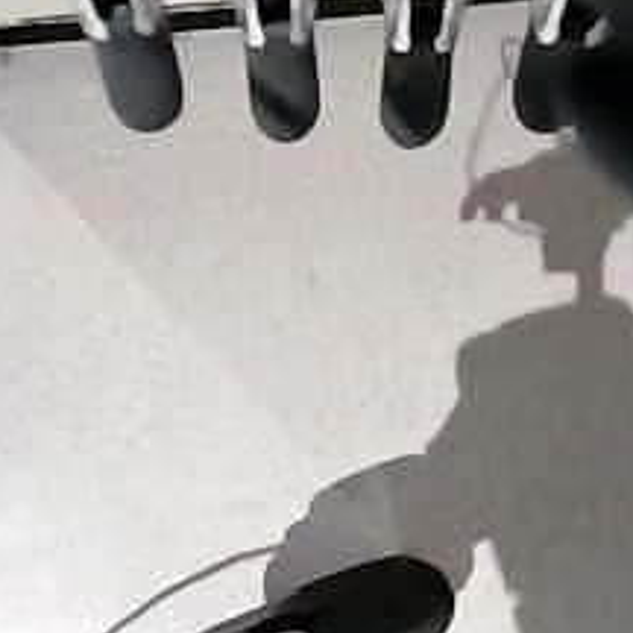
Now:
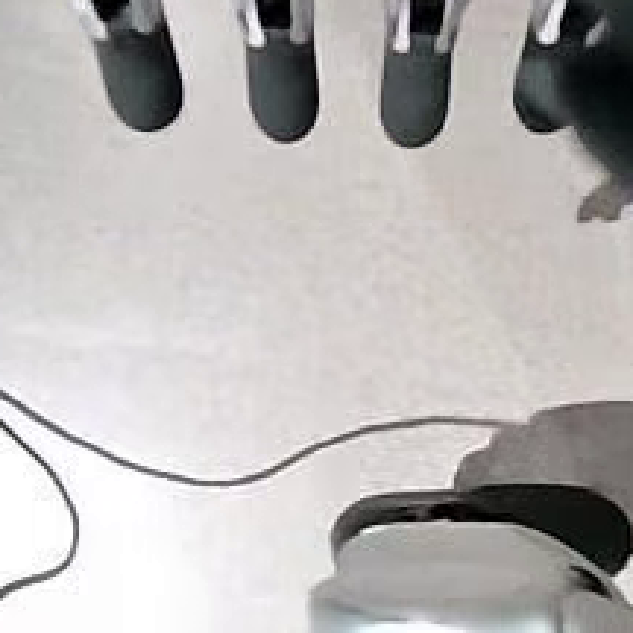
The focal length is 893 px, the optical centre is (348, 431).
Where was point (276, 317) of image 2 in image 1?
[50, 486]
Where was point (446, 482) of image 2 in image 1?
[258, 599]
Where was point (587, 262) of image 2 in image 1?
[337, 344]
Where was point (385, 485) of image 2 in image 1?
[209, 618]
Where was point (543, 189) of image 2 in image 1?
[276, 288]
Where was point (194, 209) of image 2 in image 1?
out of view
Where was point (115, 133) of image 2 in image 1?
out of view
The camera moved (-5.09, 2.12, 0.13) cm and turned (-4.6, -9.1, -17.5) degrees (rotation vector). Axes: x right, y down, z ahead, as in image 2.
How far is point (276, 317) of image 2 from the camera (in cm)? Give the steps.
Match in image 1: (50, 486)
Lens distortion: small
With the camera's turn undone = (50, 486) rotated by (4.6, 9.1, 17.5) degrees = (207, 347)
Shift in x = 207 - 276 = -69 px
Pixels from centre = 207 - 348 = -141 px
Depth = (focal length · move right - pixels from centre · move ahead) / shift = (893 · (-5.09) - (-141) · 0.13) / (-69) = (-4545.37 - (-18.33)) / (-69) = -4527.04 / (-69) = 65.6 cm
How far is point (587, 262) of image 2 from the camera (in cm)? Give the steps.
Match in image 1: (337, 344)
Lens distortion: small
With the camera's turn undone = (337, 344) rotated by (4.6, 9.1, 17.5) degrees = (517, 293)
Shift in x = 517 - 587 = -70 px
Pixels from centre = 517 - 348 = 169 px
Depth = (focal length · move right - pixels from centre · move ahead) / shift = (893 · (-5.09) - 169 · 0.13) / (-70) = (-4545.37 - 21.97) / (-70) = -4567.34 / (-70) = 65.2 cm
